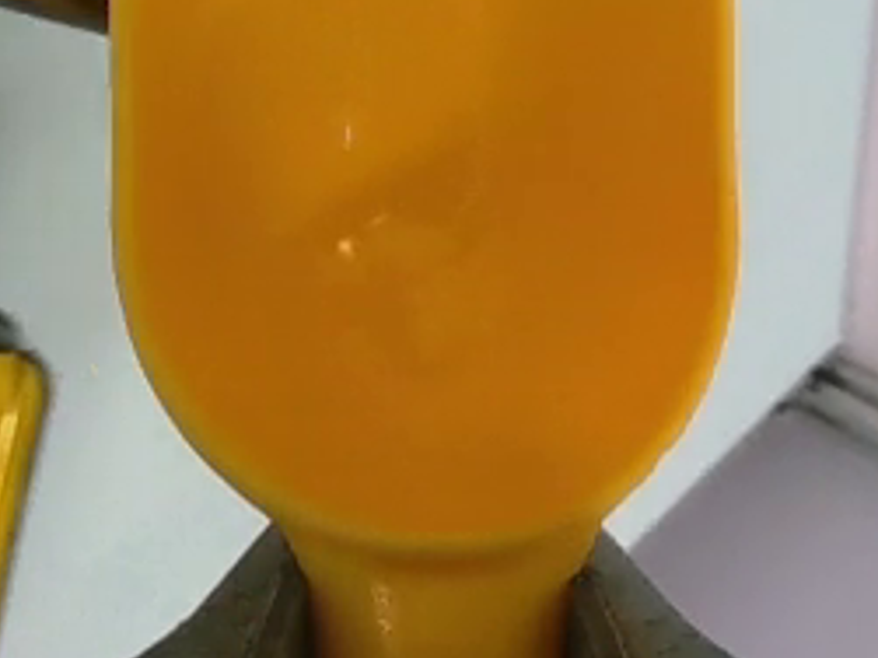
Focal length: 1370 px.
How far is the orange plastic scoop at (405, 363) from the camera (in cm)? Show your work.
Physical span ≈ 4.8 cm
Endpoints: (141, 363), (715, 363)
Apparent span = 715 - 141 = 574 px
Depth = focal length * physical span / apparent span = 1370 * 4.8 / 574 = 11.5 cm
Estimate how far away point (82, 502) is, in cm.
34.3
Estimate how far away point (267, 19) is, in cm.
11.2
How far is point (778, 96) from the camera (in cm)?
50.8
